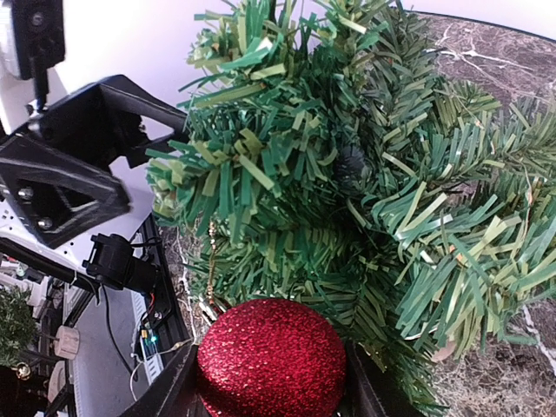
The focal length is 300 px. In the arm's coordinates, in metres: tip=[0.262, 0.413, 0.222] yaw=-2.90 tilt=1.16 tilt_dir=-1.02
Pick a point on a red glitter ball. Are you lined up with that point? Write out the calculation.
Red glitter ball: pixel (271, 358)
Where the gripper would land if lowered vertically: (271, 359)
Error right in the picture ≈ 0.016 m
Error up in the picture ≈ -0.003 m
Picture right, in the arm's axes = (cos(yaw), sin(yaw)) = (cos(-2.90), sin(-2.90)) = (-0.971, -0.239)
Picture up, in the arm's axes = (-sin(yaw), cos(yaw)) = (0.239, -0.971)
Move = error right * picture right + error up * picture up = 0.016 * (-0.971, -0.239) + (-0.003) * (0.239, -0.971) = (-0.016, -0.001) m
Goal = tip + move = (0.262, 0.413) + (-0.016, -0.001) = (0.246, 0.412) m
Length of the move = sqrt((-0.016)^2 + (-0.001)^2) = 0.016 m
Lined up (within 0.02 m)? 0.016 < 0.02, so yes
